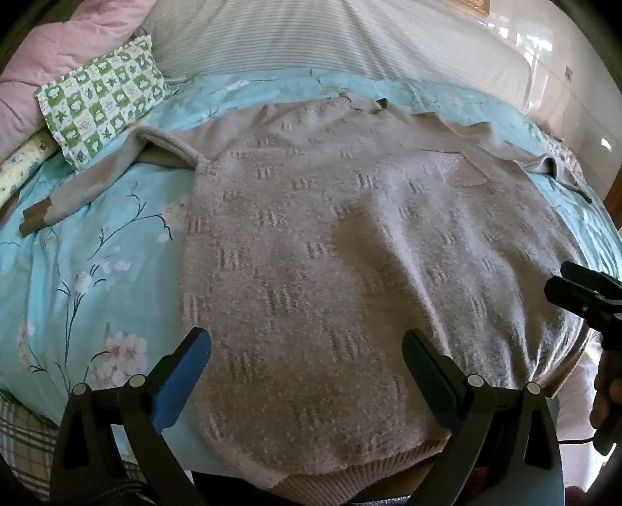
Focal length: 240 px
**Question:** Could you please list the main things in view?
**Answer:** Sweater, floral sheet, pillows, black grippers, part of a hand

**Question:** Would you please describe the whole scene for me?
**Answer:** A greyish-beige long-sleeved sweater is spread out on a bed with a light blue floral sheet. A small green and white patterned pillow and a pink fabric item lie at the upper left, with pale striped bedding behind. Black gripper jaws reach in from the bottom, and part of a hand shows at the right edge.

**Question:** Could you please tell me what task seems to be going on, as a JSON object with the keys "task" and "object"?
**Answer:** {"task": "spreading out or folding a garment", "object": "sweater"}

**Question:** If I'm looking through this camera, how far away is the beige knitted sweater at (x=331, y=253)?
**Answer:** Roughly 18.0 centimetres from the viewpoint.

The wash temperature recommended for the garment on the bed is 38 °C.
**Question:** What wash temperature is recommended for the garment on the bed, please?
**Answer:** 38 °C

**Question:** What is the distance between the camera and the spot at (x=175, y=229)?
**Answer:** Estimated at 19.8 centimetres.

